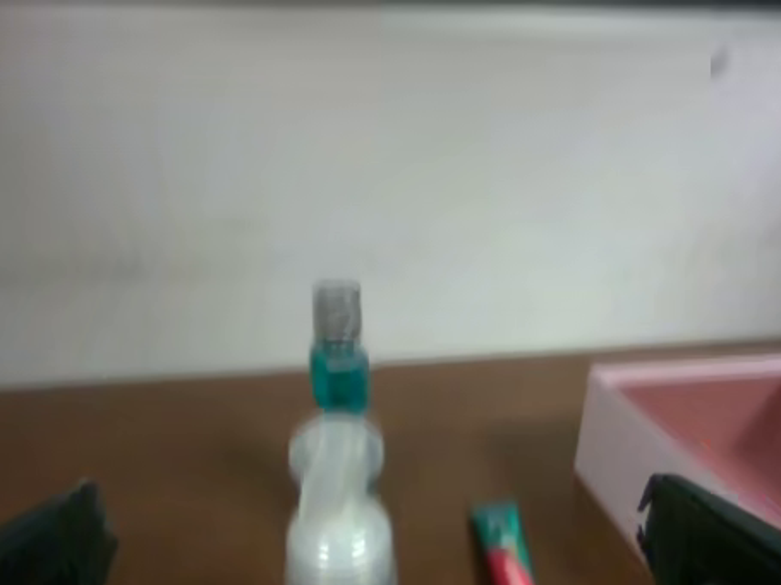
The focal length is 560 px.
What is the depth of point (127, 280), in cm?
59.5
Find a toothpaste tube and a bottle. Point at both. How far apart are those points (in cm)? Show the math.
Toothpaste tube: pixel (496, 522), depth ≈ 38.9 cm
Bottle: pixel (337, 359), depth ≈ 35.1 cm
Difference across the image ≈ 16.0 cm
Depth difference = 38.9 - 35.1 = 3.8 cm
Distance = √(difference across the image² + depth difference²) = √(16.0² + 3.8²) = 16.4 cm
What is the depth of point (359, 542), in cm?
19.6
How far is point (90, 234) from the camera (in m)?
0.573
